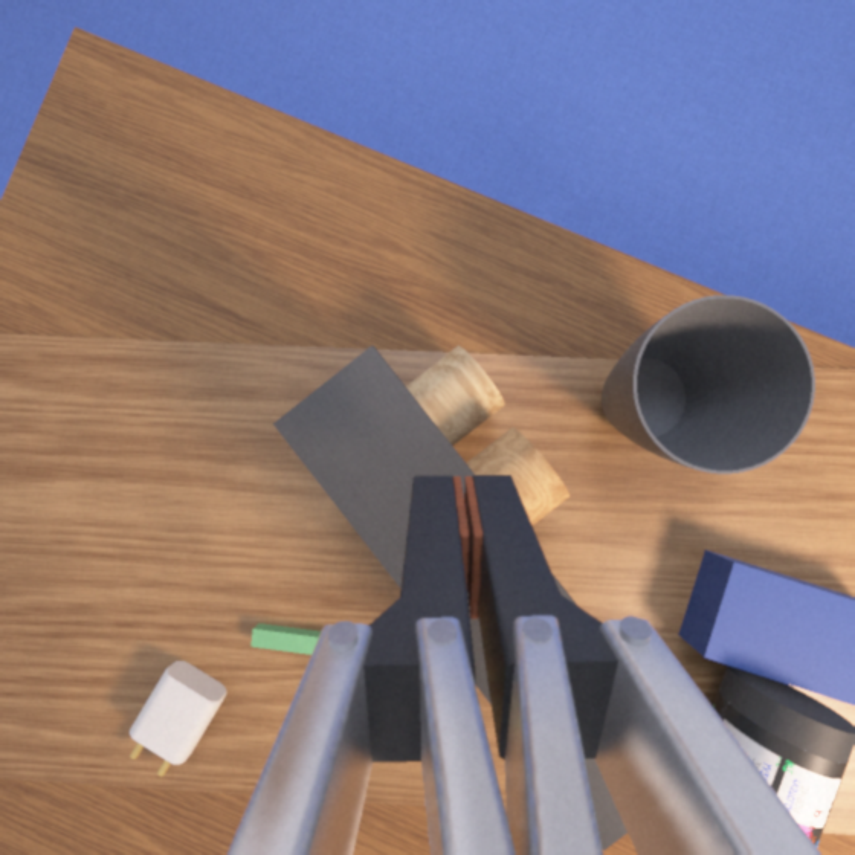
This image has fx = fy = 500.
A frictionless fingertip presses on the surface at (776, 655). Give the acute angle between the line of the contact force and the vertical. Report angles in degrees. 0 deg
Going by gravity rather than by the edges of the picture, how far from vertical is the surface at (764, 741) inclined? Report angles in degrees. 45 deg
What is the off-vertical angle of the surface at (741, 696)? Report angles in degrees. 13 deg
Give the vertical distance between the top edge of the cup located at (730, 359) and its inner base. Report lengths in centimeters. 8.3 centimeters
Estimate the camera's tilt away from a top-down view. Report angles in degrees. 2 deg
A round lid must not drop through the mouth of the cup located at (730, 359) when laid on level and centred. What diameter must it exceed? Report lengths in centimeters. 7.4 centimeters
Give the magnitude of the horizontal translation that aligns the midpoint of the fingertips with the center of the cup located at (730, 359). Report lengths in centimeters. 12.3 centimeters
